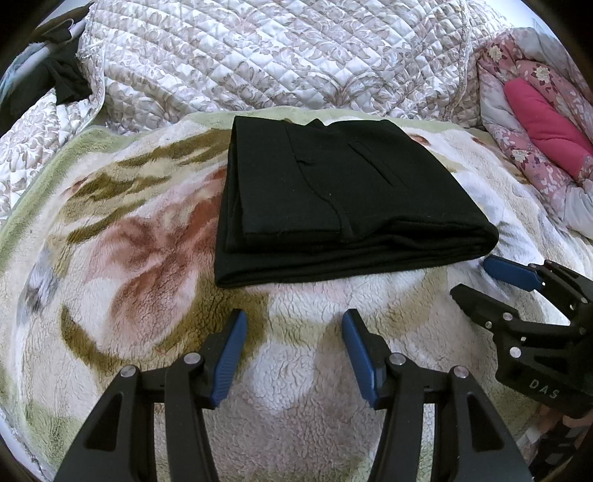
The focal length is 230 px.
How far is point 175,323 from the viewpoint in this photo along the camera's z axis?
0.12 metres

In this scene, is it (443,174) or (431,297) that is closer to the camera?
(431,297)

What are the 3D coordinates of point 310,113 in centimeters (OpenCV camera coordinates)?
(2.7, -22.4, 31.1)

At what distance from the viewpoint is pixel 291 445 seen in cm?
7.8

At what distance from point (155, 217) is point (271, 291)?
0.14 metres

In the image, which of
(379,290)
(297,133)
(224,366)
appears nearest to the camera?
(224,366)

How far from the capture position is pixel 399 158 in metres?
0.18

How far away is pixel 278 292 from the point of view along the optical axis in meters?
0.13

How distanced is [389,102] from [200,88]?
14.10 inches

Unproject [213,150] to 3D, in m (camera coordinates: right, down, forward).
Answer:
(-0.099, -0.131, 0.252)

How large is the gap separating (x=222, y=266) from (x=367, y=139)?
18.8 cm

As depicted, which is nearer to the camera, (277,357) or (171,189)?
(277,357)

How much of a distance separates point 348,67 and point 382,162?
0.28 metres

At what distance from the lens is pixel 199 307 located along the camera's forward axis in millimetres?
124

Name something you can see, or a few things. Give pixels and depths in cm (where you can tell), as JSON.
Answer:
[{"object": "black pants", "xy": [333, 192], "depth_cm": 14.2}, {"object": "pink floral comforter", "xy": [537, 122]}, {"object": "fleecy flowered blanket", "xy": [122, 259], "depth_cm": 15.4}, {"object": "quilted bedspread", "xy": [259, 55]}]

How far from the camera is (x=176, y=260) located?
151 millimetres

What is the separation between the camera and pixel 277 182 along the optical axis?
0.14 metres

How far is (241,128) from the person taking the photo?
0.576ft
